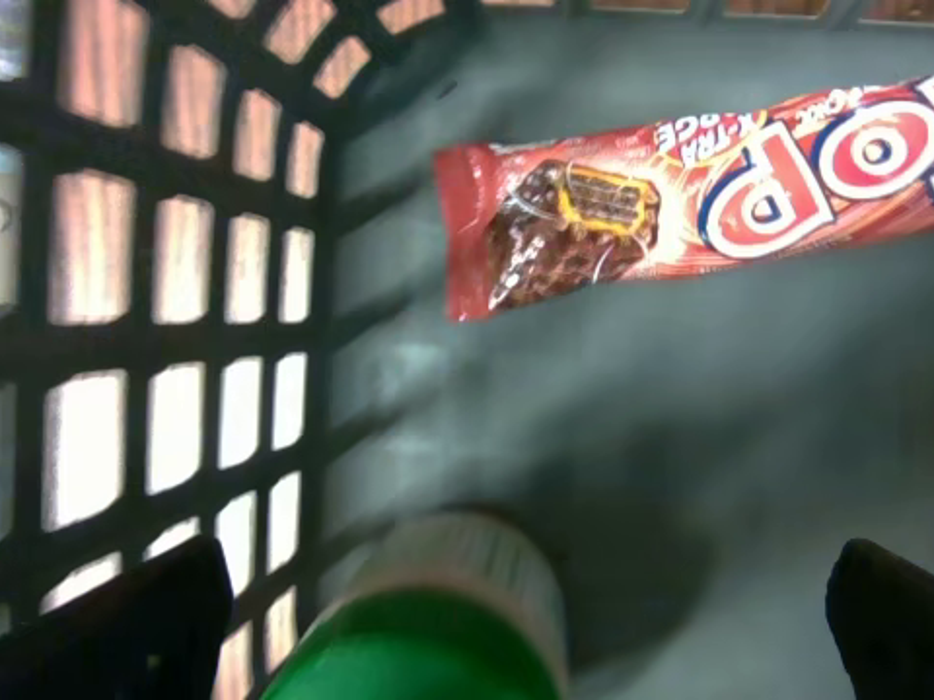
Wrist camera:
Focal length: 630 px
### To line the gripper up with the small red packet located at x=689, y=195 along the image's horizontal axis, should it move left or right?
right

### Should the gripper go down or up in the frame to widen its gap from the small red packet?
down

